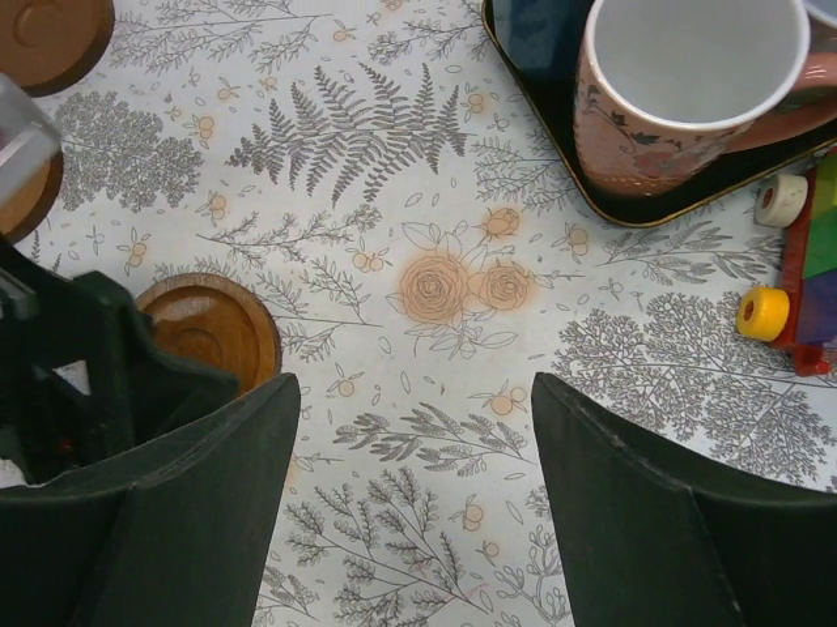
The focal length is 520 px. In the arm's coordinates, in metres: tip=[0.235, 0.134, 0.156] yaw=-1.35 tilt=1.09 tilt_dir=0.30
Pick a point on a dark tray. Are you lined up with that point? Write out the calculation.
Dark tray: at (730, 173)
Spot straight below the gripper: (455, 408)
Offset right in the image ≈ 0.148 m
Offset up in the image ≈ 0.119 m
Image right, in the arm's axes = (cos(yaw), sin(yaw)) = (cos(-1.35), sin(-1.35)) = (0.219, -0.976)
Image up, in the arm's axes = (-sin(yaw), cos(yaw)) = (0.976, 0.219)
Move = offset right × image right + offset up × image up = 0.148 × (0.219, -0.976) + 0.119 × (0.976, 0.219) = (0.149, -0.118) m
New position = tip + move = (0.235, 0.134) + (0.149, -0.118) = (0.384, 0.016) m
Length of the move = √(0.149² + (-0.118)²) = 0.190 m
Lined up (within 0.02 m)? 0.190 ≥ 0.02, so no
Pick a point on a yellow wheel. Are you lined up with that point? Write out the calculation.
Yellow wheel: at (765, 306)
Spot straight below the gripper: (455, 408)
Offset right in the image ≈ 0.156 m
Offset up in the image ≈ 0.047 m
Image right, in the arm's axes = (cos(yaw), sin(yaw)) = (cos(-1.35), sin(-1.35)) = (0.219, -0.976)
Image up, in the arm's axes = (-sin(yaw), cos(yaw)) = (0.976, 0.219)
Move = offset right × image right + offset up × image up = 0.156 × (0.219, -0.976) + 0.047 × (0.976, 0.219) = (0.080, -0.142) m
New position = tip + move = (0.235, 0.134) + (0.080, -0.142) = (0.315, -0.008) m
Length of the move = √(0.080² + (-0.142)²) = 0.163 m
Lined up (within 0.02 m)? 0.163 ≥ 0.02, so no
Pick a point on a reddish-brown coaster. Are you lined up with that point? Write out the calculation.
Reddish-brown coaster: at (54, 39)
Spot straight below the gripper: (455, 408)
Offset right in the image ≈ -0.283 m
Offset up in the image ≈ 0.261 m
Image right, in the arm's axes = (cos(yaw), sin(yaw)) = (cos(-1.35), sin(-1.35)) = (0.219, -0.976)
Image up, in the arm's axes = (-sin(yaw), cos(yaw)) = (0.976, 0.219)
Move = offset right × image right + offset up × image up = -0.283 × (0.219, -0.976) + 0.261 × (0.976, 0.219) = (0.193, 0.333) m
New position = tip + move = (0.235, 0.134) + (0.193, 0.333) = (0.428, 0.467) m
Length of the move = √(0.193² + 0.333²) = 0.385 m
Lined up (within 0.02 m)? 0.385 ≥ 0.02, so no
